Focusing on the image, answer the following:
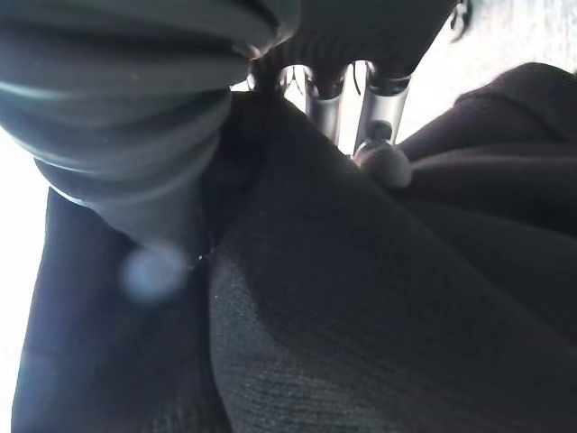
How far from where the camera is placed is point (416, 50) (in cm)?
8.1

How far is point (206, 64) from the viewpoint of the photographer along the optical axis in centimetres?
4.7

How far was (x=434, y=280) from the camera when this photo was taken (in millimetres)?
61

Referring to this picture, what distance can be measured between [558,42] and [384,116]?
95.4cm

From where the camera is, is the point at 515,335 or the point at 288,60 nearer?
the point at 515,335

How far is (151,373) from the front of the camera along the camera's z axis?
0.208ft

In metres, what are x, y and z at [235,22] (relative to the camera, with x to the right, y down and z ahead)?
(-0.007, -0.033, 0.045)

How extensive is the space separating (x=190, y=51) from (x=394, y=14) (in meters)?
0.05

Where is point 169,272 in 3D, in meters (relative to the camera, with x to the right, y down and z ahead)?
(-0.028, 0.011, 0.072)

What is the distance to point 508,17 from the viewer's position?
2.533 feet

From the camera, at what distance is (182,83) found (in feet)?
0.15

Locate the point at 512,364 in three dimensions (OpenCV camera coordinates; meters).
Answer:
(0.043, 0.025, 0.052)

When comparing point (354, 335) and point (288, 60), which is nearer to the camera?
point (354, 335)

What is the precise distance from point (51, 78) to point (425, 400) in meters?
0.08

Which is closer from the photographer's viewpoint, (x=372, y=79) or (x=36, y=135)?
(x=36, y=135)

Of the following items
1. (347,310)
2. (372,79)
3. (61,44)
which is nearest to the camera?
(61,44)

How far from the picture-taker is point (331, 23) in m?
0.07

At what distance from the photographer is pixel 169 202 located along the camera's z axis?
0.202ft

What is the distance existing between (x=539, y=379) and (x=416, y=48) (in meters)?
0.08

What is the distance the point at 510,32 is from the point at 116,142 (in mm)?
1114

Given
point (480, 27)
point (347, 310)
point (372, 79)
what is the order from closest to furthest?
point (347, 310), point (372, 79), point (480, 27)

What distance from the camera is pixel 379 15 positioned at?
0.07m
